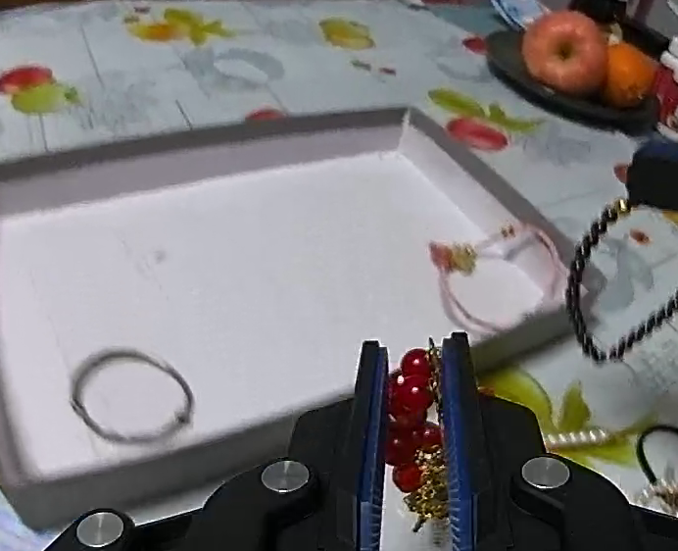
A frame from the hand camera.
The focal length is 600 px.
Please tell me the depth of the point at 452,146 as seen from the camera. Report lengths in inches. 15.1 inches
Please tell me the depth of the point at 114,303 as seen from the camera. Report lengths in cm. 27.8 centimeters
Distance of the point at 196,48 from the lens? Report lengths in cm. 51.9 centimeters
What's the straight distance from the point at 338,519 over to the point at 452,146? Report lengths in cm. 33.5 centimeters
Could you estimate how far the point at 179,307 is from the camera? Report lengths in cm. 28.5 centimeters
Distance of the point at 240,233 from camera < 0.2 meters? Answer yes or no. no
